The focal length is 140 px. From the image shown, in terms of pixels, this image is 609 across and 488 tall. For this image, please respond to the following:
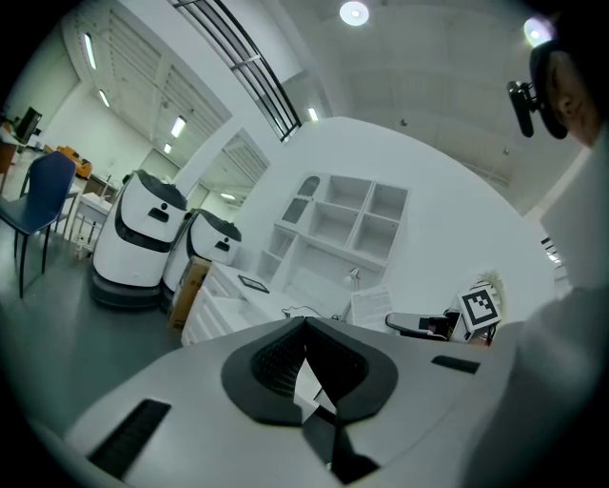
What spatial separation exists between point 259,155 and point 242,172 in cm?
132.4

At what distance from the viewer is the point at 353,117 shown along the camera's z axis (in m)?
3.516

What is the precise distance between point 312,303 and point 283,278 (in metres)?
0.316

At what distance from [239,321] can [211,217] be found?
1053 mm

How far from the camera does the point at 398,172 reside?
122.2 centimetres

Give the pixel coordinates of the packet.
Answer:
[370,308]

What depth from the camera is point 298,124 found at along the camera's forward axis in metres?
2.509

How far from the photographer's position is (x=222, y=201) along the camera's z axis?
5.965m

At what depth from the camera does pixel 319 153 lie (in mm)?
1813

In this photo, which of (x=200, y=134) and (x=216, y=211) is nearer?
(x=200, y=134)

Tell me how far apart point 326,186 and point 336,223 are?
1.141 feet

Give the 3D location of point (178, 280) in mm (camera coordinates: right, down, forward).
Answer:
(-1116, 319, 1031)

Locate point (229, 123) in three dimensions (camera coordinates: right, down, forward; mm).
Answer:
(-985, -1635, 1466)

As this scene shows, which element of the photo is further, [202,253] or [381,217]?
[202,253]

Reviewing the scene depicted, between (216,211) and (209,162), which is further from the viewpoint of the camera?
(216,211)

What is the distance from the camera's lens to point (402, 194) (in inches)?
37.37

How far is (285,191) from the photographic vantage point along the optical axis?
5.822ft

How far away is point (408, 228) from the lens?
1.017m
